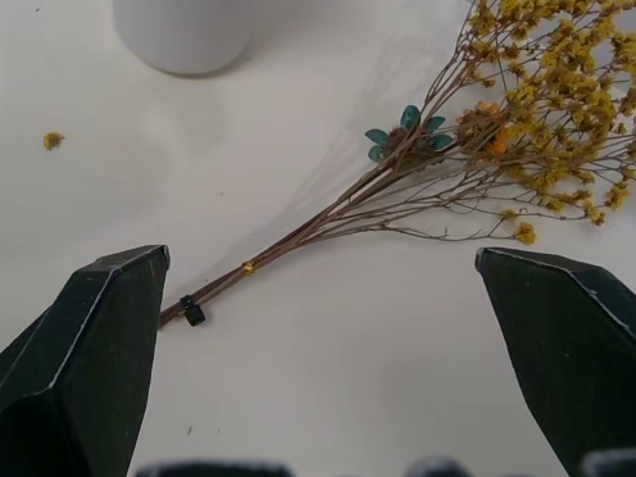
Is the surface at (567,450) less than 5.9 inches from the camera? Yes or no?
yes
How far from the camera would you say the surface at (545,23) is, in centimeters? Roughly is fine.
34 centimeters or so.
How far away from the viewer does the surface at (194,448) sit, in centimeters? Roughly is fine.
Looks like 23 centimeters.
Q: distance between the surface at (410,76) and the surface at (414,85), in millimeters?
Roughly 7 millimeters in a straight line.
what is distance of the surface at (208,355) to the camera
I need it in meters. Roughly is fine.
The camera is 0.24 meters from the surface at (208,355).
